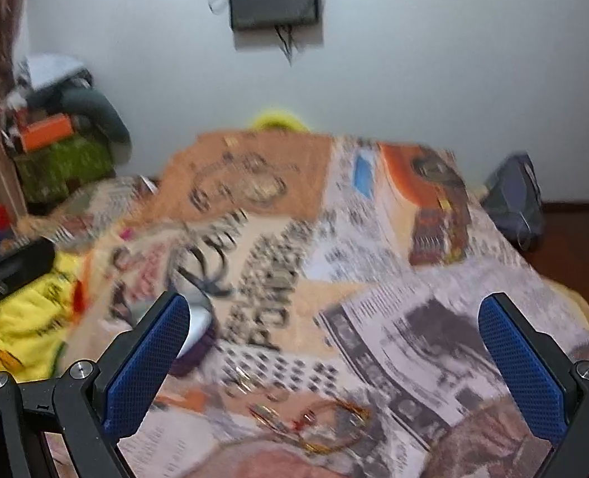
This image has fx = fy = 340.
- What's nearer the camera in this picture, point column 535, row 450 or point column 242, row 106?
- Point column 535, row 450
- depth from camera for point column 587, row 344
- 25.1 cm
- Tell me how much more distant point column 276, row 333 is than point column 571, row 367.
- 31.7 cm
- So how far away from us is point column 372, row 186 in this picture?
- 77.5 cm
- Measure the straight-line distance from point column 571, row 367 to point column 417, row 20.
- 158.7 cm
